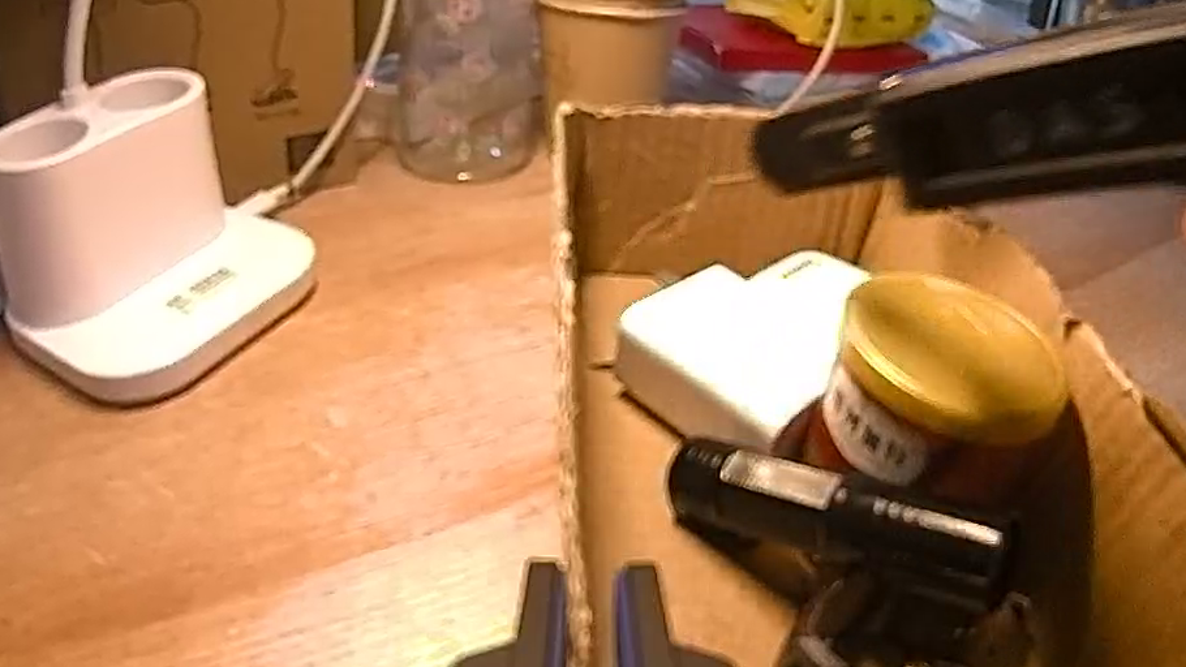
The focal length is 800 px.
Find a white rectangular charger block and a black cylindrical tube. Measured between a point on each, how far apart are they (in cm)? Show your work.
White rectangular charger block: pixel (731, 357), depth ≈ 20.7 cm
Black cylindrical tube: pixel (898, 534), depth ≈ 14.9 cm
Difference in the image plane ≈ 4.4 cm
Depth difference = 20.7 - 14.9 = 5.8 cm
Straight-line distance = √(difference in the image plane² + depth difference²) = √(4.4² + 5.8²) = 7.3 cm
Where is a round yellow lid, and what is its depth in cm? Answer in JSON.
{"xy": [941, 352], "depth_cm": 15.8}
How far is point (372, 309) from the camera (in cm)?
27.0
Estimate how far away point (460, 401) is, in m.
0.236
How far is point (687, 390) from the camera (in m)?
0.207
